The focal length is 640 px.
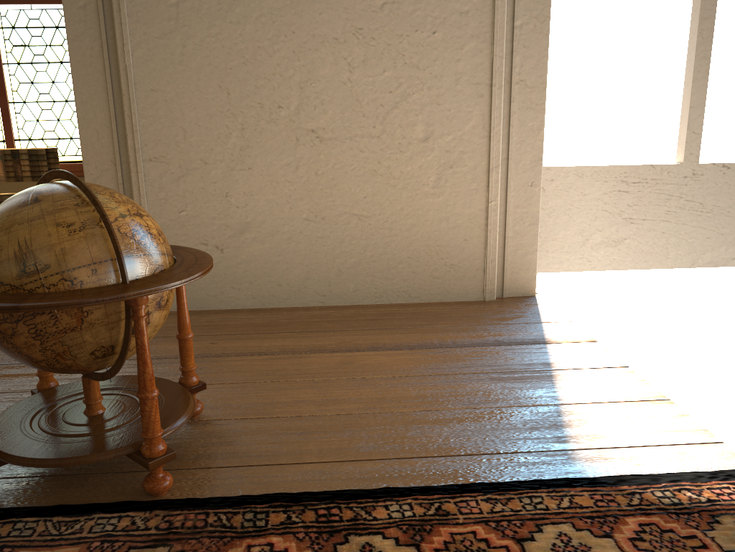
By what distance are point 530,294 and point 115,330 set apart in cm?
420

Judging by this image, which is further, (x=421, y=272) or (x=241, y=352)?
(x=421, y=272)

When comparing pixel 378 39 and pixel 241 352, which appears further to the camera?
pixel 378 39

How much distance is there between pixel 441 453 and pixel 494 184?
310 cm

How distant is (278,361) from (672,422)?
2.52 meters

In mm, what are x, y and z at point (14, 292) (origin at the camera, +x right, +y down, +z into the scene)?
(-1438, 17, 2593)

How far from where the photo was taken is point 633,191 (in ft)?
22.3

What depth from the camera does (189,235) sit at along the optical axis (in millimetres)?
5594

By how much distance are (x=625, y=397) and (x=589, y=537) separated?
1.52 metres

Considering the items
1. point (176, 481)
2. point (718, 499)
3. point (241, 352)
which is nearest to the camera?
point (718, 499)

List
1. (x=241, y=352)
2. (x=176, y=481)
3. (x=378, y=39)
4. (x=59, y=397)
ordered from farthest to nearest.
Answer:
1. (x=378, y=39)
2. (x=241, y=352)
3. (x=59, y=397)
4. (x=176, y=481)

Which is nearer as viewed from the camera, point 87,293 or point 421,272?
point 87,293

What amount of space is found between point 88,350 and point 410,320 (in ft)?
10.0

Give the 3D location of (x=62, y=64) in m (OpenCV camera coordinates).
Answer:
(-2.92, -2.14, 6.08)

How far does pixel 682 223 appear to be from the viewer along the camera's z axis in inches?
272

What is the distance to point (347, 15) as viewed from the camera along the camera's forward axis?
5.23 m

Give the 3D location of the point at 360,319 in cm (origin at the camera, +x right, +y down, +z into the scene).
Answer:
(-6, 26, 542)

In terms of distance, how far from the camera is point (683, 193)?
22.4ft

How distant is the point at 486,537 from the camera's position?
2535 millimetres

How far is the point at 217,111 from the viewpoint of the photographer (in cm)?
535

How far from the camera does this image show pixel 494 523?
2.62 m

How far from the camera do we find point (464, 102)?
17.9ft

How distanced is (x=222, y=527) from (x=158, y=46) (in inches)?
160
